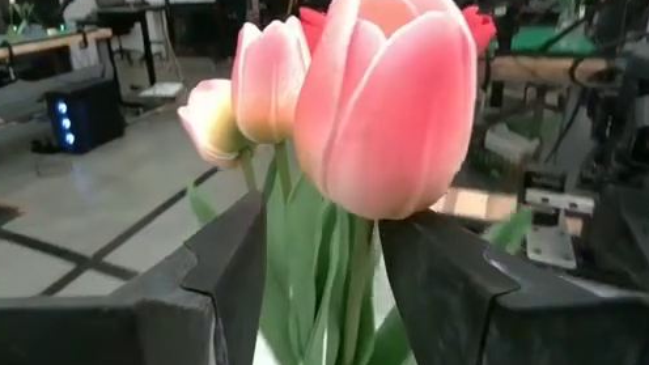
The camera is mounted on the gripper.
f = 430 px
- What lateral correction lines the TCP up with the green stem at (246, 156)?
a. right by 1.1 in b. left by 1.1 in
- b.
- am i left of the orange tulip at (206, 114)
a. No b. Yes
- a.
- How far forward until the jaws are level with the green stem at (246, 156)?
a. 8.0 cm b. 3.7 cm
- a.
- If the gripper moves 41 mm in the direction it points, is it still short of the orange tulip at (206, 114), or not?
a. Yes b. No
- a.
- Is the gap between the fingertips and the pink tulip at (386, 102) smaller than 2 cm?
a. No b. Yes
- a.
